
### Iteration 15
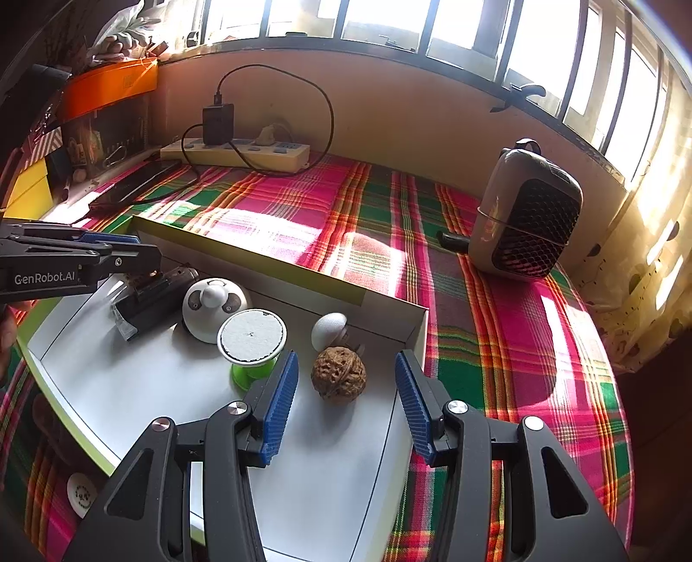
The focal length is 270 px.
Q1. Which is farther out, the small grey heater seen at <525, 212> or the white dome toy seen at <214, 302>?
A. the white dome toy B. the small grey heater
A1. B

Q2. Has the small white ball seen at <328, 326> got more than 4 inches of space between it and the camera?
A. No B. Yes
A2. B

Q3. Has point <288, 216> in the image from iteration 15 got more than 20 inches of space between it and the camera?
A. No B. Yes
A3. A


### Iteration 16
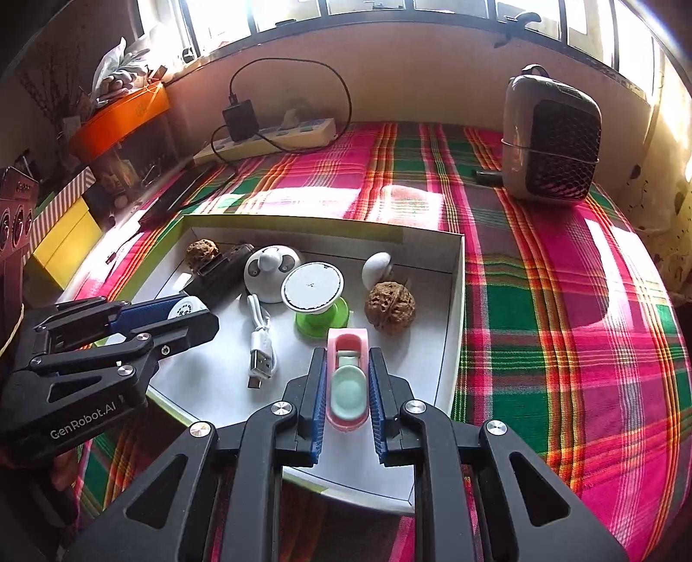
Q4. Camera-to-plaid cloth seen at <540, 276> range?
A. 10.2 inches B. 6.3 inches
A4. B

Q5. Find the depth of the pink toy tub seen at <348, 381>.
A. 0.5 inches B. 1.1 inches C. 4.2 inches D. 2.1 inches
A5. C

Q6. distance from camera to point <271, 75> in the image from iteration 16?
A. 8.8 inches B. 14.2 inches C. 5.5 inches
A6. B

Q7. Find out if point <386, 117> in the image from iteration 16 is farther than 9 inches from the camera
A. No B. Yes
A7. B

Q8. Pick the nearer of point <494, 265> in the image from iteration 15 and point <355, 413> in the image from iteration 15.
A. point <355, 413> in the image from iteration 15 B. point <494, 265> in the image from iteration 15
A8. A

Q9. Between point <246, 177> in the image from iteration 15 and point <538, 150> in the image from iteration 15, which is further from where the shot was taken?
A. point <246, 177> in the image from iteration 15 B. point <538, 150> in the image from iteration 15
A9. A

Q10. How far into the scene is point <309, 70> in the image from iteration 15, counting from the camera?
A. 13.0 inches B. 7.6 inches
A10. A

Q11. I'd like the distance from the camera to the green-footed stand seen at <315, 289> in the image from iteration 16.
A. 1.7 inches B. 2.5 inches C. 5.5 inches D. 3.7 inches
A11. C

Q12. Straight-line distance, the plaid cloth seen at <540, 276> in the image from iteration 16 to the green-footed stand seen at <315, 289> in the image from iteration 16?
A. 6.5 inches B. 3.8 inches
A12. A

